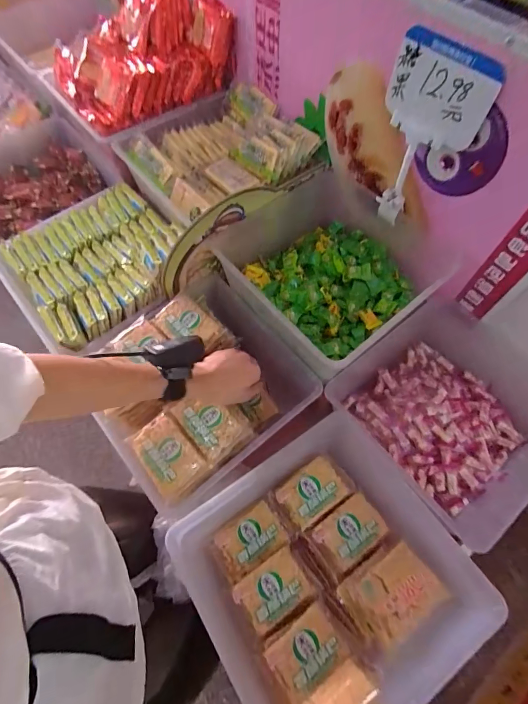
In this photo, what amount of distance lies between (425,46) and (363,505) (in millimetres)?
612

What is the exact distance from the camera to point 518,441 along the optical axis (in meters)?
0.641

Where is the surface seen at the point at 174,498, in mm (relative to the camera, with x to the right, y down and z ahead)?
(-124, 202, 512)

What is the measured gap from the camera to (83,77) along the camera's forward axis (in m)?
0.753

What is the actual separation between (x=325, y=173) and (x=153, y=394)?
0.491 meters

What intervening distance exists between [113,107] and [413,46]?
1.858 ft

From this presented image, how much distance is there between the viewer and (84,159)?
0.898 m

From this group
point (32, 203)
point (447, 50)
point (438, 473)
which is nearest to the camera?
point (447, 50)

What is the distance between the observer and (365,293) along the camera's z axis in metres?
0.666

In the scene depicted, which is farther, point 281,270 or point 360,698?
point 281,270

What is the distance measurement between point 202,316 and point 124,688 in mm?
461

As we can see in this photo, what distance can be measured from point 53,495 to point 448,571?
0.519 meters

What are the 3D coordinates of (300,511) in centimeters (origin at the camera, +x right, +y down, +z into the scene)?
(5.4, 23.8, 55.2)

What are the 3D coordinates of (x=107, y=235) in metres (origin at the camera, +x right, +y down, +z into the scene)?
(-0.304, -0.226, 0.724)

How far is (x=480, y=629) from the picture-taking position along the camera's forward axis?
42.9 centimetres

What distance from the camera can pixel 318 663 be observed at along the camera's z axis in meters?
0.457

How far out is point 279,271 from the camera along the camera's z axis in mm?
677

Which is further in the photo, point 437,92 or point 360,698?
point 437,92

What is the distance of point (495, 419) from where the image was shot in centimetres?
65.7

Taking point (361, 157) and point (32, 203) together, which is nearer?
point (361, 157)

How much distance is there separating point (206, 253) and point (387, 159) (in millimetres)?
327

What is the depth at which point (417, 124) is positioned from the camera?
50.9 cm

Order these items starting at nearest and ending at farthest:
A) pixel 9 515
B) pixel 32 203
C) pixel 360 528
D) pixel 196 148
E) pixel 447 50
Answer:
1. pixel 9 515
2. pixel 447 50
3. pixel 360 528
4. pixel 196 148
5. pixel 32 203
